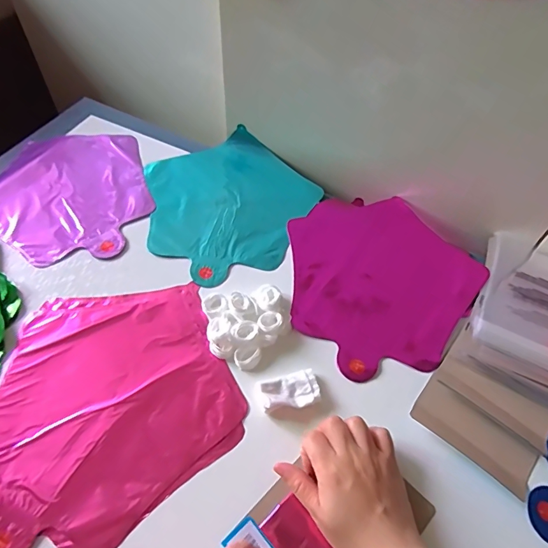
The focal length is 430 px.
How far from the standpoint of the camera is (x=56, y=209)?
1.812 feet

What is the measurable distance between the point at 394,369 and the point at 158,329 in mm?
253

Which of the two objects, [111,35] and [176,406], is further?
[111,35]

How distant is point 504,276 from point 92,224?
20.15 inches

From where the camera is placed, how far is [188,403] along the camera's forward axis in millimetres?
415

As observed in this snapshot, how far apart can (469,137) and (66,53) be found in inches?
35.03

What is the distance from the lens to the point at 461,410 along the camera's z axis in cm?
42.3

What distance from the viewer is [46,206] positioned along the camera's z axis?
55.8cm

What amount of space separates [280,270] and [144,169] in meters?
0.260

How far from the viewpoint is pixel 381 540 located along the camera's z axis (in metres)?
0.320

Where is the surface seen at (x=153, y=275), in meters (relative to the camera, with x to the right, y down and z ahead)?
(-0.140, 0.002, 0.498)

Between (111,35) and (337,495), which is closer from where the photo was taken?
(337,495)

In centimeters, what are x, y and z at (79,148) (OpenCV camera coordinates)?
(-28.8, -18.6, 63.2)

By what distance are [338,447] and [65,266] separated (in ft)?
1.208

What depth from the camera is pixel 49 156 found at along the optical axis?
2.054 ft

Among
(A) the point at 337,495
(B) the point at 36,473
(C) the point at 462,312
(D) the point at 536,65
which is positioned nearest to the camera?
(A) the point at 337,495

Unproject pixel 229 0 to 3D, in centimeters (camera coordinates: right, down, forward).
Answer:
(-5.4, -33.1, 51.7)

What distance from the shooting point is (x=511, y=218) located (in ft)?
1.966

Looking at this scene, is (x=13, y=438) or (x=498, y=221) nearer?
(x=13, y=438)

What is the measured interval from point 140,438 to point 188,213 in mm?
287

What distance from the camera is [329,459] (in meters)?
0.352

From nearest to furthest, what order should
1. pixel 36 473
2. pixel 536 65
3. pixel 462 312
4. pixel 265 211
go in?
pixel 36 473 < pixel 462 312 < pixel 265 211 < pixel 536 65

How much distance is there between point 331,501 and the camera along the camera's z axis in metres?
0.338
